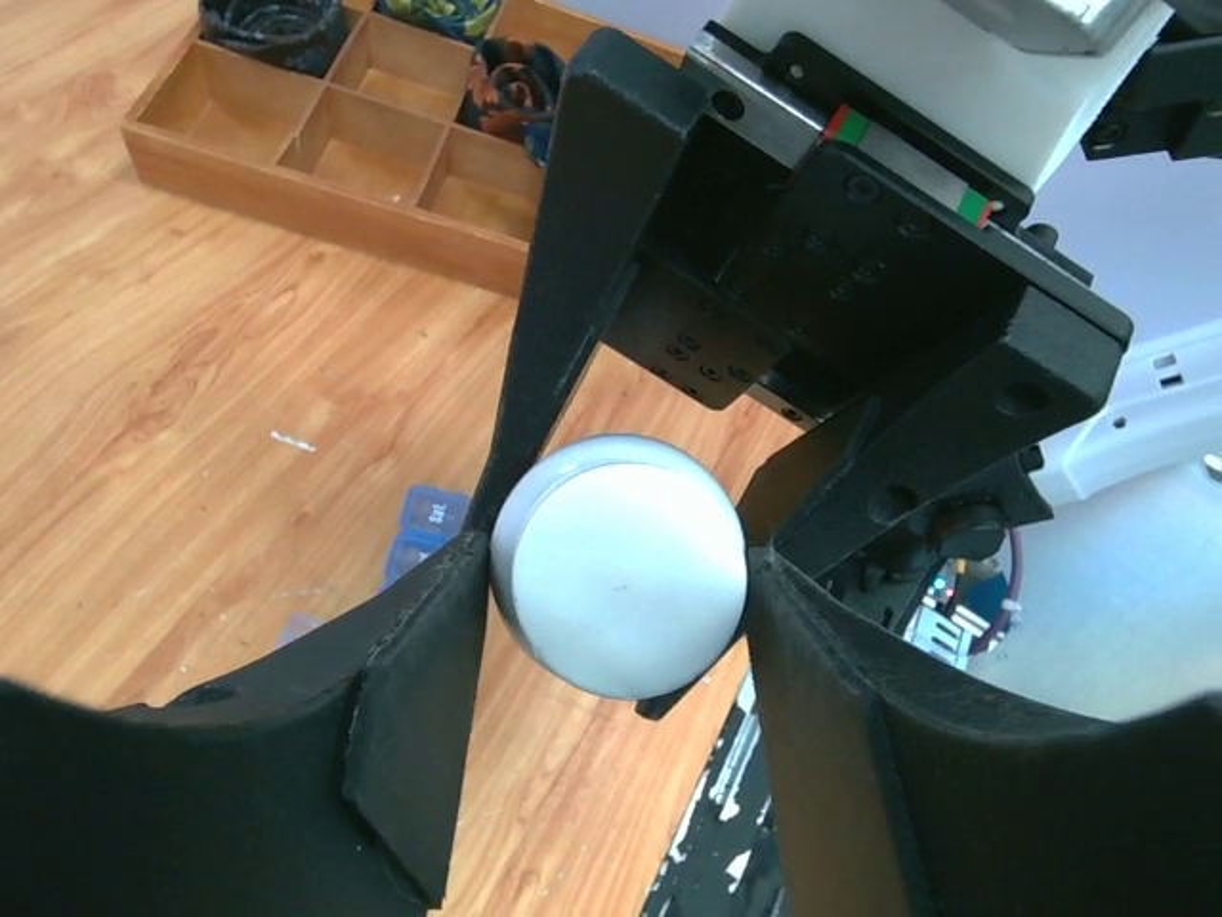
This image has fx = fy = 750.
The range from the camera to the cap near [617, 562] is 123 millimeters.
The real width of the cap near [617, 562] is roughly 44 millimeters.
